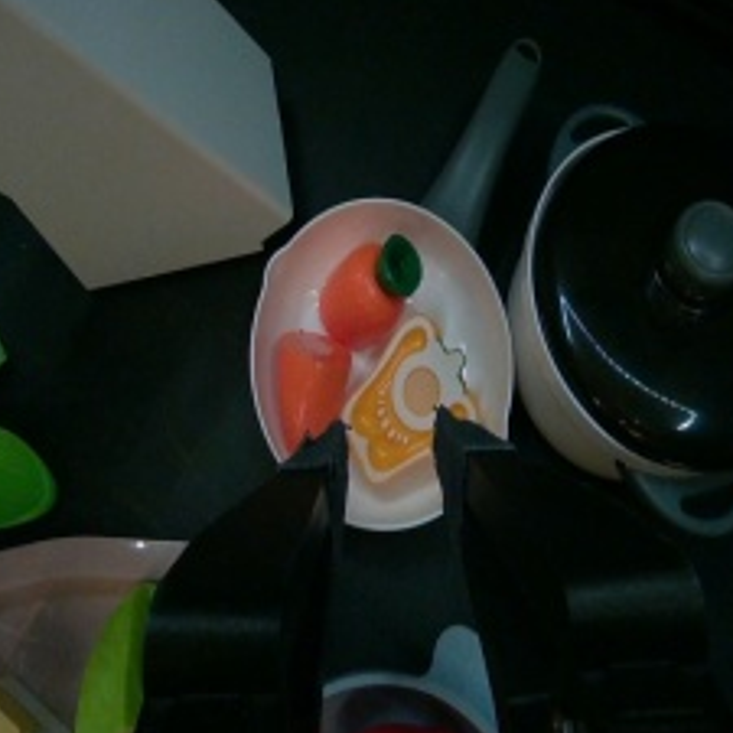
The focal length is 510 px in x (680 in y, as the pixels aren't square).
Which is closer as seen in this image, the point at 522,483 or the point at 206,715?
the point at 206,715

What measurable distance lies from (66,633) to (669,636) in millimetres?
271

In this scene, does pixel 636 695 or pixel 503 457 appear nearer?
pixel 636 695

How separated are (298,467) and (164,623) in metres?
0.045

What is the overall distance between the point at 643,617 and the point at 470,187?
9.33 inches

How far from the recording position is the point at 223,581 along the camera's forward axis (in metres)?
0.076

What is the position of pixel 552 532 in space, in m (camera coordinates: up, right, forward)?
(-0.020, 0.030, 0.083)

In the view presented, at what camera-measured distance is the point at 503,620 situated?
0.109m

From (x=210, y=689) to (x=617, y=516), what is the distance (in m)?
0.068

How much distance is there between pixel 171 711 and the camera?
0.069 metres

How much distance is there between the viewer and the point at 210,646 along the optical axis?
69mm

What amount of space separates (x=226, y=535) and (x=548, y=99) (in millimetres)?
318

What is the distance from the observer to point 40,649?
0.246 metres

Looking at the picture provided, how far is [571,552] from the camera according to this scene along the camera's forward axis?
78 mm

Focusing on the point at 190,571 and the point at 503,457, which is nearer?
the point at 190,571

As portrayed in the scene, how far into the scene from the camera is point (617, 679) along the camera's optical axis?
7.0 cm

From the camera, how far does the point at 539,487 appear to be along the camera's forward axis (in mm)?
97

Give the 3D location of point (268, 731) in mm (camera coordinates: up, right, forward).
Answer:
(-37, -13, 68)

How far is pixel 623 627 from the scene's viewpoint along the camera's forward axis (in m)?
0.070

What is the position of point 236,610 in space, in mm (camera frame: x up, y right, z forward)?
(-26, -18, 71)
